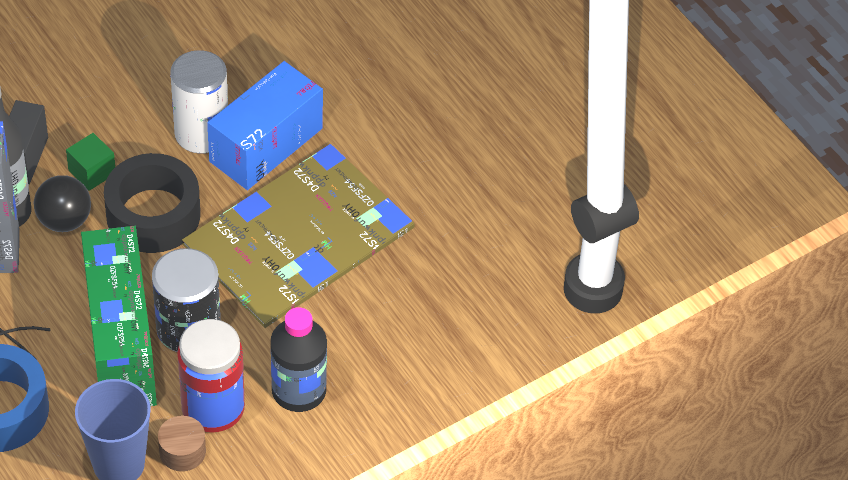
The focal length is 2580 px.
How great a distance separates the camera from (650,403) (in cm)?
274.5

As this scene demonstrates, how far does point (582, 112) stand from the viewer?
317.5cm

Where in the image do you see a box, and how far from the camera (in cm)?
[265,125], 304.6 cm

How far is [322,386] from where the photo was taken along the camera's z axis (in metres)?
2.887

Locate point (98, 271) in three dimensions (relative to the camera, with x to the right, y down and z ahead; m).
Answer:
(-0.364, 0.035, 2.879)

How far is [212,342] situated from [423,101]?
0.527 metres

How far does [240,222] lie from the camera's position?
3.045m

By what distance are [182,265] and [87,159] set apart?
0.248 m

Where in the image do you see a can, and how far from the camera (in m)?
(197, 97), 3.026 m

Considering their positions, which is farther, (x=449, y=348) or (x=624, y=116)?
(x=449, y=348)

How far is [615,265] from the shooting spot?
117.92 inches

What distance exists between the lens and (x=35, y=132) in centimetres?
305.7

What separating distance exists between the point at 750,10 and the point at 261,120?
1.369 metres

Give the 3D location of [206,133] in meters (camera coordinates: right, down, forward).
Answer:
(-0.260, -0.127, 3.081)

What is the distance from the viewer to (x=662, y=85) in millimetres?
3205

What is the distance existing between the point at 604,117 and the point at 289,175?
0.488 metres

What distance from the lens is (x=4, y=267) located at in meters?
2.991

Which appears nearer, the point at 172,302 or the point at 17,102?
the point at 172,302

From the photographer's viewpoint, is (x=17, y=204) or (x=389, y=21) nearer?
(x=17, y=204)
